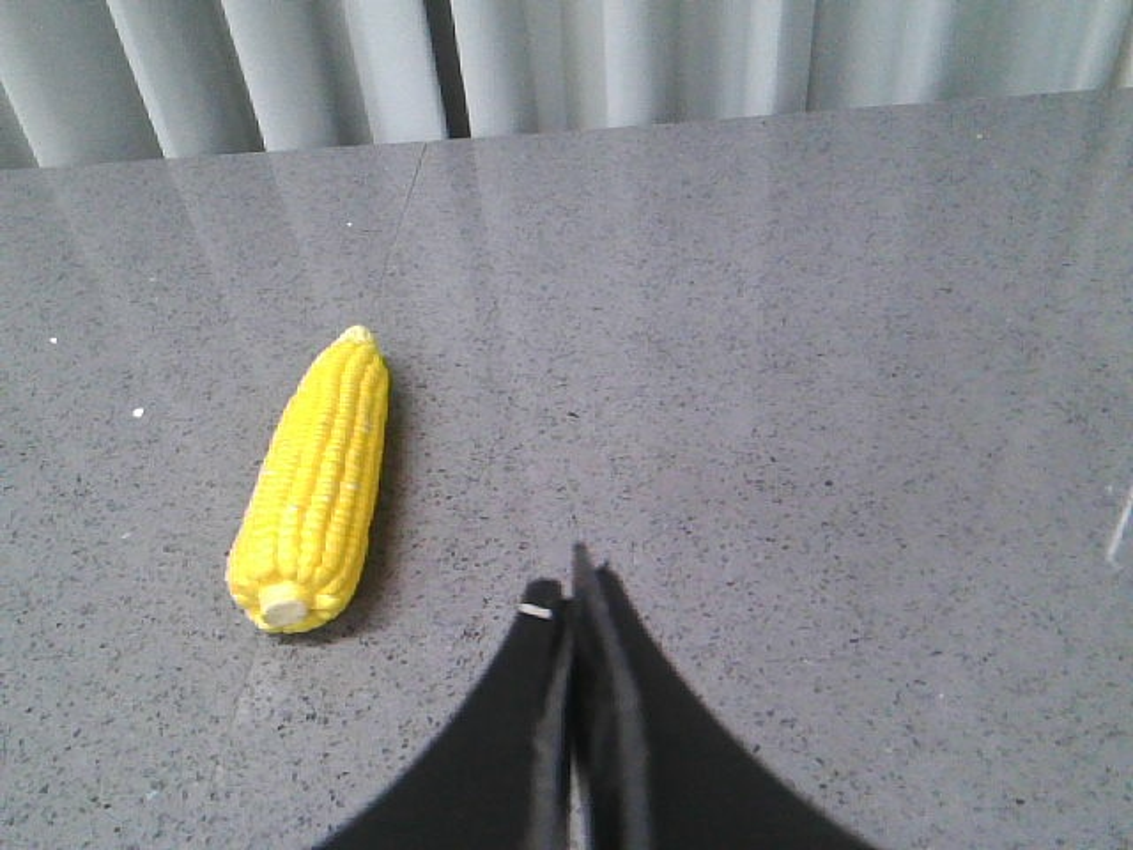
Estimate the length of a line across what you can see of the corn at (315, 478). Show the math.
True size ≈ 4.8 cm
Opposite edges: (263, 460), (373, 500)
Size in the image = √((373 − 263)² + (500 − 460)²) = 117 px
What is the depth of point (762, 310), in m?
0.495
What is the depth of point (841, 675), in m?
0.315
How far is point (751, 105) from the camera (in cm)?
70.6
